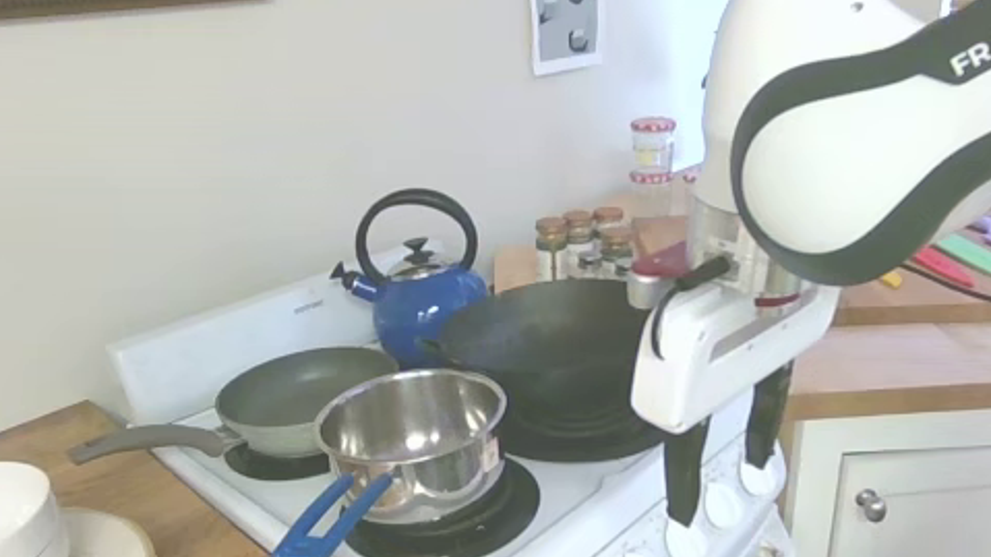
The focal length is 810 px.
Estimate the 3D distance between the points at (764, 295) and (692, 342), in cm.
7.0
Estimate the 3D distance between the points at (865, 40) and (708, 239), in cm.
13.7
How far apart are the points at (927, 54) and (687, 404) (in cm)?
23.7
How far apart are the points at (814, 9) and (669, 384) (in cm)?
21.7
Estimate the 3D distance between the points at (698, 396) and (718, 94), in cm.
17.8
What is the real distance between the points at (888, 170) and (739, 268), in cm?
16.2
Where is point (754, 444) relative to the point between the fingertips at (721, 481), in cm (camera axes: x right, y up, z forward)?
3.0, 2.4, 1.8
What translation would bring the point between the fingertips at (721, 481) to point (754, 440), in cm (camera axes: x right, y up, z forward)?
3.0, 2.8, 1.7
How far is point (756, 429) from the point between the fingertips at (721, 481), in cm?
4.9
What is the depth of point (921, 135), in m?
0.320
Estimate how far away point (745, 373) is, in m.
0.526
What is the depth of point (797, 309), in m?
0.552
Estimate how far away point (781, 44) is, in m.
0.434
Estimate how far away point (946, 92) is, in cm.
31.3
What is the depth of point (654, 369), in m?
0.483
